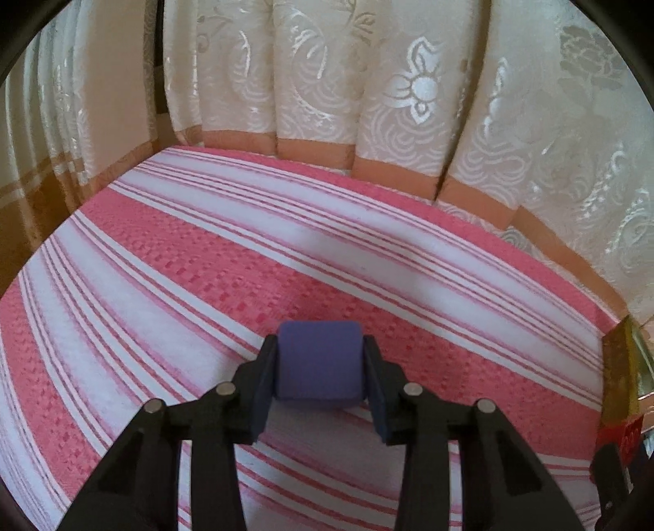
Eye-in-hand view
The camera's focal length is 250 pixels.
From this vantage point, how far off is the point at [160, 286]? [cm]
Its depth is about 14.6 cm.
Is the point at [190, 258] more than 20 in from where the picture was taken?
no
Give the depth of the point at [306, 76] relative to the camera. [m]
Around 0.192 m.
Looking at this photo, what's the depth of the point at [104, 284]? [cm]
Estimated at 13.9 cm.
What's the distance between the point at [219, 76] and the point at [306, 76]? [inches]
It's about 4.4 in.
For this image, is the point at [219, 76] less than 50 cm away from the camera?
yes
